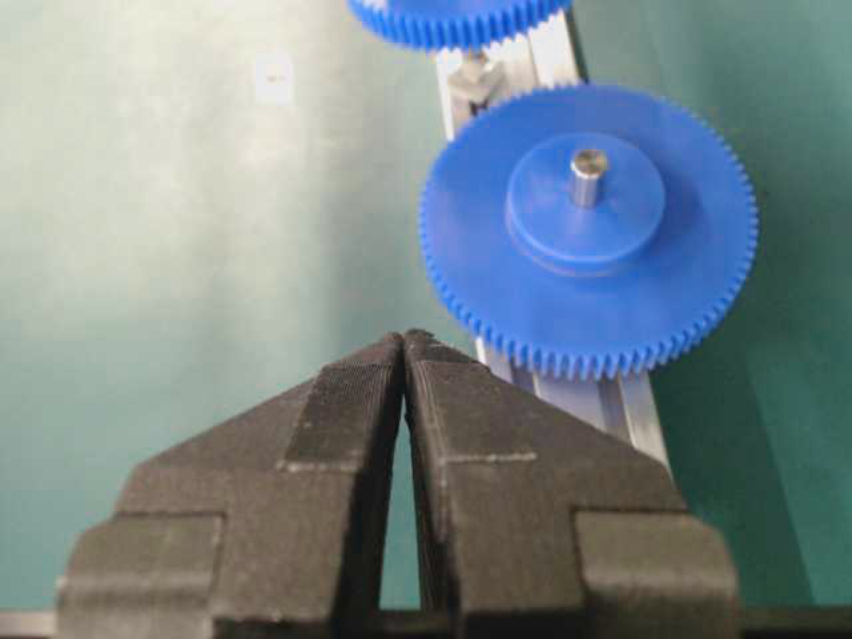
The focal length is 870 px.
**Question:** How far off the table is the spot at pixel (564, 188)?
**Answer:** Around 2.4 inches.

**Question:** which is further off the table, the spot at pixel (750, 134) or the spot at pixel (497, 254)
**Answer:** The spot at pixel (497, 254).

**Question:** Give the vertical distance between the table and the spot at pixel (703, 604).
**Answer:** Around 9.8 inches.

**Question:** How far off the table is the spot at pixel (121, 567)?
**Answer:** Around 10.0 inches.

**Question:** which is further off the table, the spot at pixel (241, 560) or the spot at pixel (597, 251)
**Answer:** The spot at pixel (241, 560).

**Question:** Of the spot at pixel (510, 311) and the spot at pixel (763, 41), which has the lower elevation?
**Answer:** The spot at pixel (763, 41).

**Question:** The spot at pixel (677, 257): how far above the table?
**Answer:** Around 2.0 inches.

